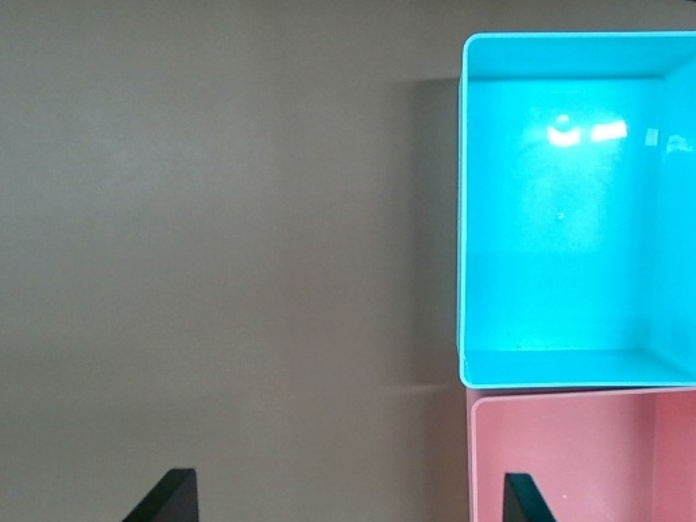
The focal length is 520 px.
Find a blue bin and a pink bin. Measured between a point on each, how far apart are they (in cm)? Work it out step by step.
Blue bin: at (596, 134), depth ~ 56.0 cm
Pink bin: at (621, 461), depth ~ 61.1 cm
Gap across the image ~ 37.4 cm
Depth gap = 61.1 - 56.0 = 5.1 cm
Straight-line distance = sqrt(gap across the image**2 + depth gap**2) = sqrt(37.4**2 + 5.1**2) = 37.7 cm
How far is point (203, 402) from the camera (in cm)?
60.5
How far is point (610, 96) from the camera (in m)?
0.555
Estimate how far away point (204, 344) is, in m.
0.595
